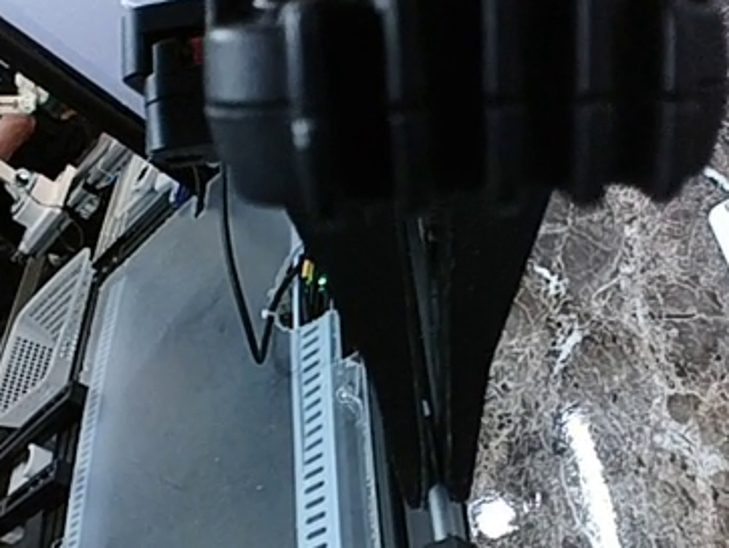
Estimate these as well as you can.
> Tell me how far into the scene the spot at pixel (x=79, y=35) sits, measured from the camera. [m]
0.705 m
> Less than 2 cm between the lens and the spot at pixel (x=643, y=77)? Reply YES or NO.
NO
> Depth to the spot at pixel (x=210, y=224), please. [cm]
77.0 cm
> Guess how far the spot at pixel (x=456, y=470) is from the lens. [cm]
13.2 cm
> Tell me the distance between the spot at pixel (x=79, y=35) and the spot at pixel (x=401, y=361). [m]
0.726 m
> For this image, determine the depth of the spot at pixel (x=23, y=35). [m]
0.693 m
